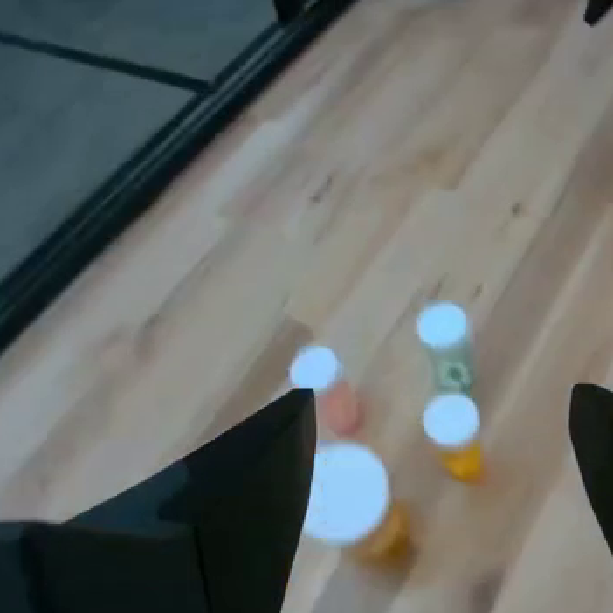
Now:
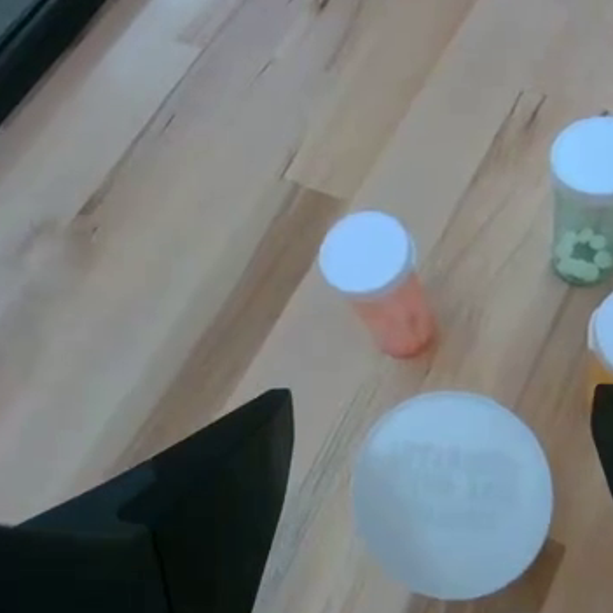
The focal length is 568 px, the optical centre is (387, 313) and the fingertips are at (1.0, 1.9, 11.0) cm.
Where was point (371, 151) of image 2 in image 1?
[335, 300]
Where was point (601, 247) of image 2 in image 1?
[464, 371]
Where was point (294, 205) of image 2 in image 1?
[284, 331]
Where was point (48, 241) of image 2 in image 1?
[122, 344]
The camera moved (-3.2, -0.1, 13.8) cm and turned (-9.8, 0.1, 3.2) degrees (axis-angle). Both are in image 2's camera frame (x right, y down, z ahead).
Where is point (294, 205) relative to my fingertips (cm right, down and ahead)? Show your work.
In image 1: (284, 331)
Lens distortion: small, but the parallax is too slight for a reliable depth
Estimated depth: about 25.1 cm
Right of the camera = (x - centre x) * depth / focal length = (294 - 387) * 25.1 / 568 = -4.1 cm
Down from the camera = (y - centre y) * depth / focal length = (205 - 313) * 25.1 / 568 = -4.8 cm
Offset = (right, down, depth) - fingertips = (-4.1, -4.8, 25.1) - (1.0, 1.9, 11.0) = (-5.1, -6.7, 14.1) cm
Between the fingers? no
